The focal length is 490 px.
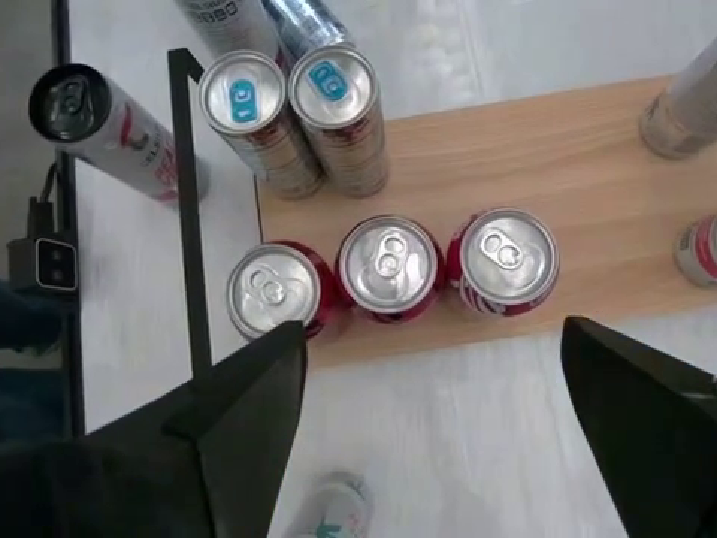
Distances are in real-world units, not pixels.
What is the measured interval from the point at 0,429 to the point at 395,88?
2.981 feet

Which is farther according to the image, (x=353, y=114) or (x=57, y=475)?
(x=353, y=114)

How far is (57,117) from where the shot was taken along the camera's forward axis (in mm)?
320

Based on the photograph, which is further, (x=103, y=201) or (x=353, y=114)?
(x=103, y=201)

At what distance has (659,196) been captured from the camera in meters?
0.378

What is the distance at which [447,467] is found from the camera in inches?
16.07

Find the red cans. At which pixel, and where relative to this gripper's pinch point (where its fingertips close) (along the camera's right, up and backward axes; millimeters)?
(389, 269), offset (1, 18, -161)

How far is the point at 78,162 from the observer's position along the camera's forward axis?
48.6 cm

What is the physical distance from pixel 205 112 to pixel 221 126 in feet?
0.040

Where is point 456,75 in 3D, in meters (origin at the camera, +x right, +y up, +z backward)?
(0.094, 0.185, -0.458)

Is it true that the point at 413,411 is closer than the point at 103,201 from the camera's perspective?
Yes

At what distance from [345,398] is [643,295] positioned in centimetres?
25.9

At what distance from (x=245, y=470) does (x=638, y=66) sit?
51.4 cm

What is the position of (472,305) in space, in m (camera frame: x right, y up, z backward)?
(0.067, -0.021, -0.278)

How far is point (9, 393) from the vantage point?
905 mm

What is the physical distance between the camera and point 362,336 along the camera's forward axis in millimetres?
386

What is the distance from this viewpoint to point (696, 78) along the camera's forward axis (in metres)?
0.306

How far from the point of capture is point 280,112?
28.1 centimetres
